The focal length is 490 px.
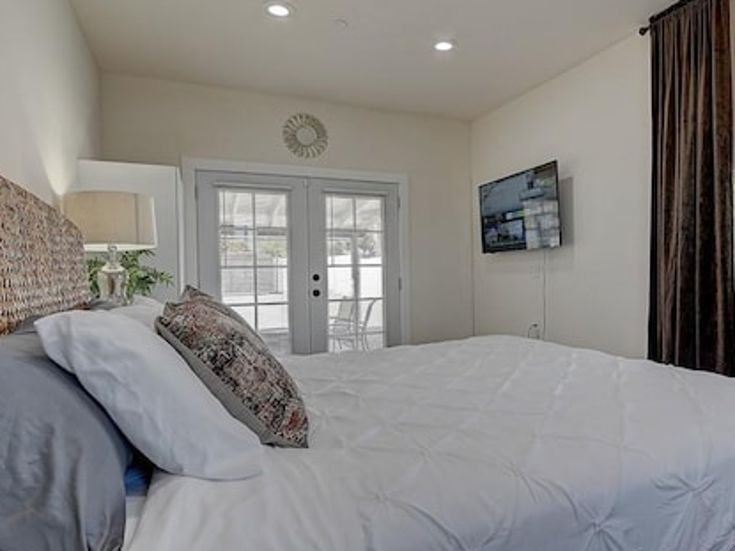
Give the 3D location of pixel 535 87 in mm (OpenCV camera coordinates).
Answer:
(1458, -1616, 4043)

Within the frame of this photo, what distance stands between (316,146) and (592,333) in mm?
2884

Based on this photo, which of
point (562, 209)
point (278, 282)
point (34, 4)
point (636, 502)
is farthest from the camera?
point (278, 282)

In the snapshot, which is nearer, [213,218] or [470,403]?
[470,403]

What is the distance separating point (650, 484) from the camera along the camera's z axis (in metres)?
0.99

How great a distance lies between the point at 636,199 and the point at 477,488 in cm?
285

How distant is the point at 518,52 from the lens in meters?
3.43

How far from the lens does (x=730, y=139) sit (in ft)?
8.00

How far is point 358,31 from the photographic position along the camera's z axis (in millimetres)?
3234

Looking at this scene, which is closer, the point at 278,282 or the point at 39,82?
the point at 39,82

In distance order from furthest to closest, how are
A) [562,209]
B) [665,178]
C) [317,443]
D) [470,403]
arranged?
1. [562,209]
2. [665,178]
3. [470,403]
4. [317,443]

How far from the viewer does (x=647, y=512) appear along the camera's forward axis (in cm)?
97

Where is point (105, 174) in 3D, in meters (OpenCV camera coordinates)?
(-1.55, -0.61, 3.19)

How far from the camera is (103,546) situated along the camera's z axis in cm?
80

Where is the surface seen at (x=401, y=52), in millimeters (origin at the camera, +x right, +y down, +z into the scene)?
(261, -1611, 3520)

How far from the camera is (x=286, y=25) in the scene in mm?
3215

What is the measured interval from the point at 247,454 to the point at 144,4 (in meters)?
2.98

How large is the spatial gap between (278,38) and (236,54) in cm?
43

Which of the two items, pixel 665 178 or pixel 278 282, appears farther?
pixel 278 282

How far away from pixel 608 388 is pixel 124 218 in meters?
2.27

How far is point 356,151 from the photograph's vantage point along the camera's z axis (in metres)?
4.67

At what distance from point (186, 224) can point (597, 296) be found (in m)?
3.29

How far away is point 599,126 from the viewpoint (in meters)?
3.41
